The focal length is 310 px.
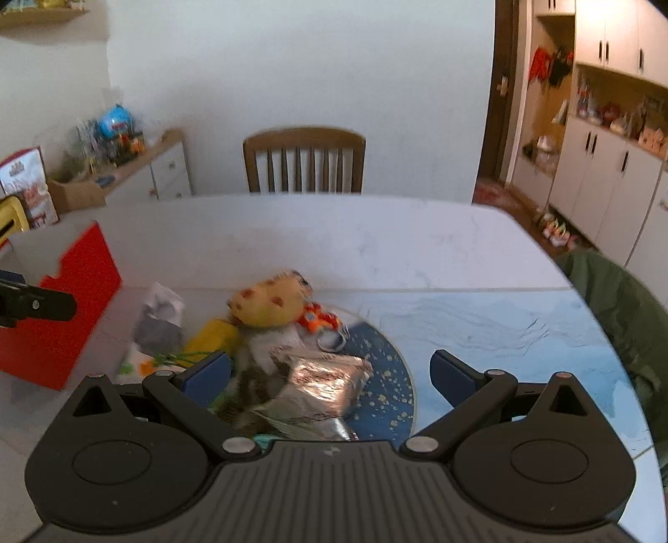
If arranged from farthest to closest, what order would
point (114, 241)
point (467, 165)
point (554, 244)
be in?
point (554, 244), point (467, 165), point (114, 241)

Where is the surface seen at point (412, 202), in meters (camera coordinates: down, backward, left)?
(-0.160, -0.603, -0.168)

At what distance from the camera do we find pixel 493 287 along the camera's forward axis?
40.2 centimetres

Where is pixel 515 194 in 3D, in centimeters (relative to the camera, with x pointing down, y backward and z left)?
(-70.9, -214.3, -149.7)

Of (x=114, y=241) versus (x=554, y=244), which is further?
(x=554, y=244)

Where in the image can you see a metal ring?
[331,340]

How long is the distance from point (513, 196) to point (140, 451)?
8.703ft

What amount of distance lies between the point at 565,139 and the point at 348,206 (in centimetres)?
172.7

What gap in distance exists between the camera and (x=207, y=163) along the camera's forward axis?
4.063 ft

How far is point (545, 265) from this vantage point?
0.444m

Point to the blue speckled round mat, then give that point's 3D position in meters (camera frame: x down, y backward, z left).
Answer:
(388, 376), at (0.092, -0.299, -0.059)

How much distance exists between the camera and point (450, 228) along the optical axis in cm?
52.5

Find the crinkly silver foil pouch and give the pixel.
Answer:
(322,384)

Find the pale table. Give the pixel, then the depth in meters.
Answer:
[334,238], 0.501 meters

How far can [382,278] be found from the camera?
1.380 feet

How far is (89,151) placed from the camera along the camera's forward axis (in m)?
0.814

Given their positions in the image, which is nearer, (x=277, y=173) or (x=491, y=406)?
(x=491, y=406)

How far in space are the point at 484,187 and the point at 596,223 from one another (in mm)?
1156

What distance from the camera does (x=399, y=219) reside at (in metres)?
0.548

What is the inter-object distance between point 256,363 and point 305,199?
1.339ft

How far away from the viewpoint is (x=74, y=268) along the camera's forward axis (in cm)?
30.1
